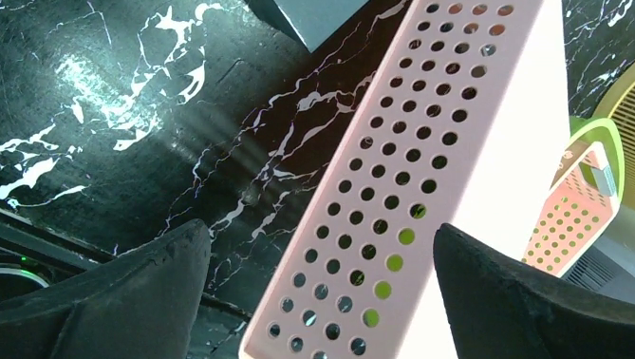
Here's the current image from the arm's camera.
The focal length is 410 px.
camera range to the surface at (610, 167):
46.7 cm
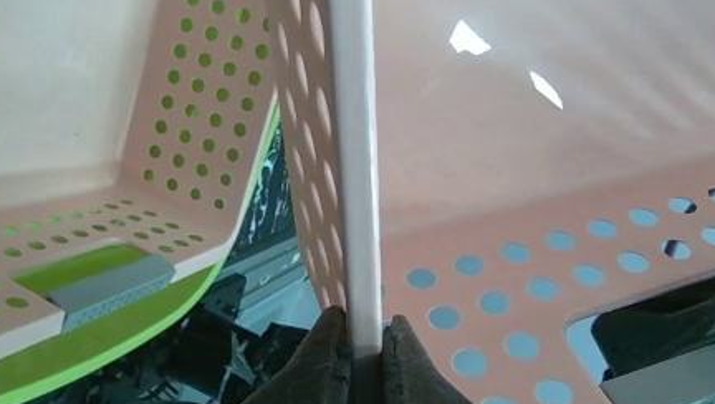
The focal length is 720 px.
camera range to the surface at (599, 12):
19.7 cm
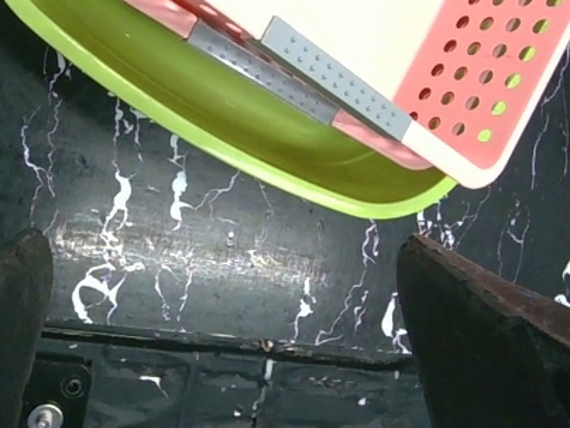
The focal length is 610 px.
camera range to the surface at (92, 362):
36.4 cm
